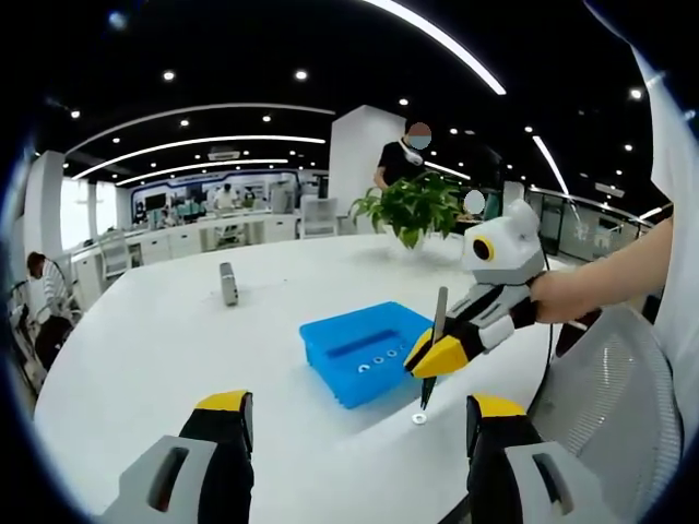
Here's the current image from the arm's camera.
The depth of the surface at (237, 105) is 7.3 feet.
A straight line from the surface at (237, 157) to the surface at (168, 236) would be 11.1 feet long.
In the depth comparison of the surface at (541, 163) and the surface at (168, 236), the closer one is the surface at (168, 236).
Of the surface at (180, 347) and the surface at (237, 157), the shallower in depth is the surface at (180, 347).
The vector from the surface at (180, 347) to the surface at (192, 396) has a length of 0.4 feet.
The depth of the surface at (535, 401) is 0.7 feet.
